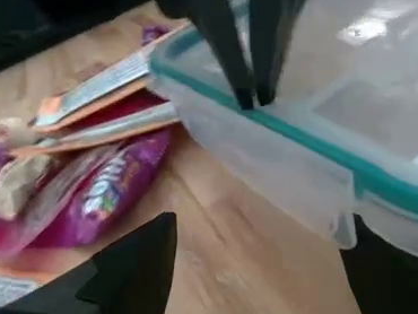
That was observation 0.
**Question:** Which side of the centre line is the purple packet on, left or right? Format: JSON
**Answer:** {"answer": "left"}

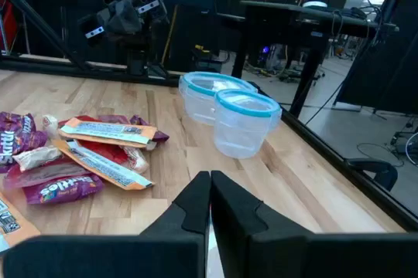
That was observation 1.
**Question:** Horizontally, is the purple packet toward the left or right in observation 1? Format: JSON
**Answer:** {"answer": "left"}

